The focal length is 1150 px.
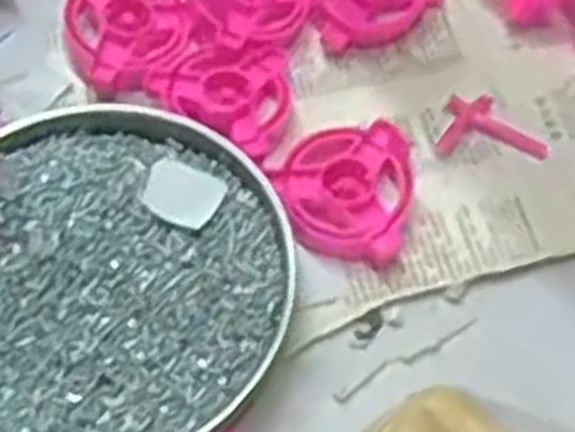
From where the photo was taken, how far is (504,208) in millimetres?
416

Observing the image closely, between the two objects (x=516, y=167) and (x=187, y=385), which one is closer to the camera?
(x=187, y=385)

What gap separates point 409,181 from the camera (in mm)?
419

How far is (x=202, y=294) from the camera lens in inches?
15.40

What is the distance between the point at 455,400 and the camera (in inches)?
13.77

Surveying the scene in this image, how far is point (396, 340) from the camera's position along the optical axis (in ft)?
1.297

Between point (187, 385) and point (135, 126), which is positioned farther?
point (135, 126)

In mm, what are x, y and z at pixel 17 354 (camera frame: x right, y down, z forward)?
(-90, 46, 385)

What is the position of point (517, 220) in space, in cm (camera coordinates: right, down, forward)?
(8.3, 0.2, 41.3)

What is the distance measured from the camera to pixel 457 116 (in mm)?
437

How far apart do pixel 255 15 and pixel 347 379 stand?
0.489 ft

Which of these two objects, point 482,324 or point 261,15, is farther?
point 261,15

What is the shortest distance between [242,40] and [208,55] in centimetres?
1.5

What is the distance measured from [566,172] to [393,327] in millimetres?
89

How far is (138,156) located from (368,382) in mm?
116

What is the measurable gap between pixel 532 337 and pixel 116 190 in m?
0.154

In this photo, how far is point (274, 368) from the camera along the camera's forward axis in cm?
38.9

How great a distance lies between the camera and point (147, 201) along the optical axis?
0.402m

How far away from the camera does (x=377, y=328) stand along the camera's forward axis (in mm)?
398

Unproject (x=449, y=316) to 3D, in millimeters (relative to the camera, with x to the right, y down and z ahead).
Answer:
(56, 35, 399)

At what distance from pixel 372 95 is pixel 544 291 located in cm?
10.2
